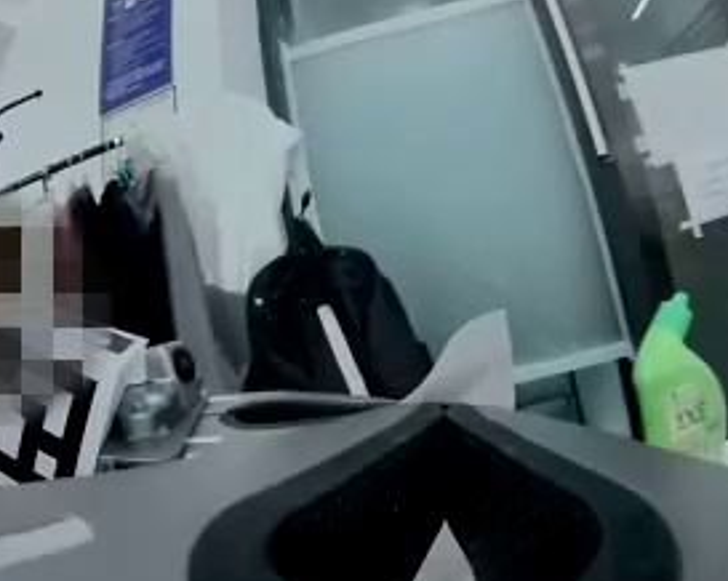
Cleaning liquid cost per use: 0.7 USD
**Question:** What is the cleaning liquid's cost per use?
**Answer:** 0.7 USD

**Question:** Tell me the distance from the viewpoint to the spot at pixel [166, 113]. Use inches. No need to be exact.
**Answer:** Roughly 40 in.

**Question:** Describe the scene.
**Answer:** A tilted indoor view shows a black bag in front of a large frosted panel, with clothes hanging from a rail on the left. A bright green bottle stands on the right, and a grey and black device fills the bottom of the view. A blue sign is on the wall at the upper left, and part of the left edge is pixelated.

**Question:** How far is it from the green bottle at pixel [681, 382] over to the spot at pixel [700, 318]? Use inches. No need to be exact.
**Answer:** Roughly 40 in.

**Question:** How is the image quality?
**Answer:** The image is soft and somewhat blurry, with a pixelated patch at the left edge.

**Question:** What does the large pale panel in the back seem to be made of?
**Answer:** Frosted glass

